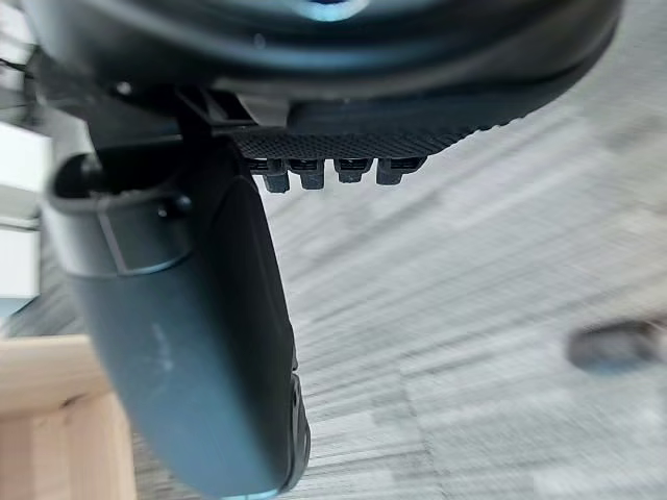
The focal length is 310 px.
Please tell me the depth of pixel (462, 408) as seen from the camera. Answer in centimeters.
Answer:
56.9 centimetres
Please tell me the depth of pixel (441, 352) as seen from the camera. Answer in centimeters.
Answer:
59.9 centimetres
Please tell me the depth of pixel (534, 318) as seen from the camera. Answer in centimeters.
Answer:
52.1 centimetres
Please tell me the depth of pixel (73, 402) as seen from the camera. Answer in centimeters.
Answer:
100.6 centimetres
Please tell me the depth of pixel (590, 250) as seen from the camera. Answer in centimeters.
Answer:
48.7 centimetres
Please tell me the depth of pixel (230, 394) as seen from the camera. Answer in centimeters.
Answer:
6.4 centimetres
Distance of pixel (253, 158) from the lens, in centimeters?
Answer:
8.3 centimetres
